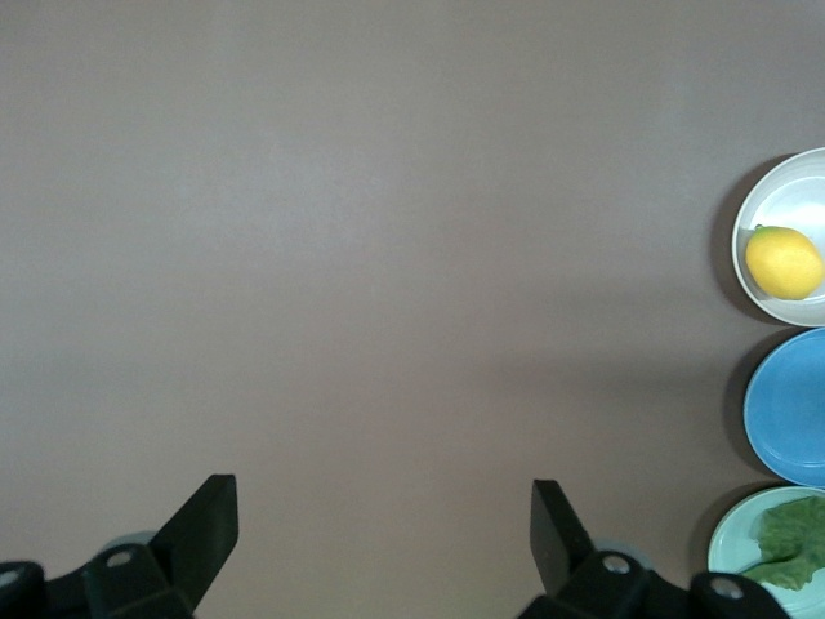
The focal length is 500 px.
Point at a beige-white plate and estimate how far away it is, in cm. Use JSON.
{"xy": [799, 194], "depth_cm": 55.6}
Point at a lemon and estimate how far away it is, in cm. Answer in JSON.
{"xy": [785, 262], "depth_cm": 52.6}
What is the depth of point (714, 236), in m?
0.582
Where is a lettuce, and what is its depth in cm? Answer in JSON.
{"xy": [793, 534], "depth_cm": 60.9}
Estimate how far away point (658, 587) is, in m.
0.103
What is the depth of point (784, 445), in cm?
59.9
